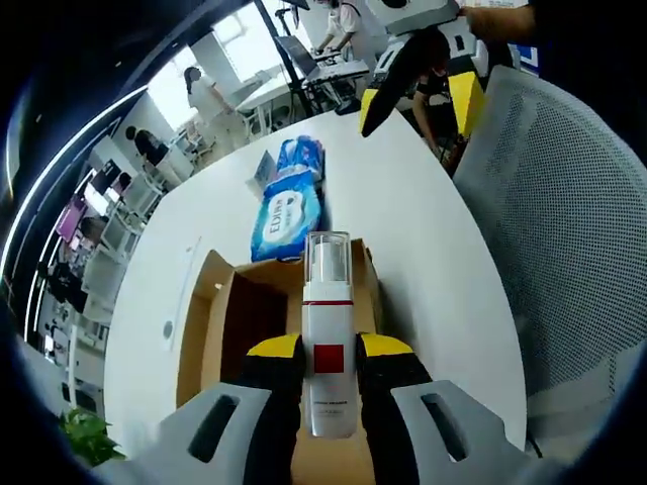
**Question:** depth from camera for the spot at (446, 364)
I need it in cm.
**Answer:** The camera is 17.6 cm from the spot at (446, 364).

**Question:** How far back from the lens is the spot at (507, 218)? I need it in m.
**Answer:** Close to 0.219 m.

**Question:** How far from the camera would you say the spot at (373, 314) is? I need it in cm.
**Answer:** Looks like 16.2 cm.

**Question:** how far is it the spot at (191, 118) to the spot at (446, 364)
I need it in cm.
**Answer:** The distance is about 515.5 cm.

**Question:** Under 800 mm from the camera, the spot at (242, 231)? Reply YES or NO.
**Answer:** YES.

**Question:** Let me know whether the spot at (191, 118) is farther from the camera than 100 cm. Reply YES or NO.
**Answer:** YES.

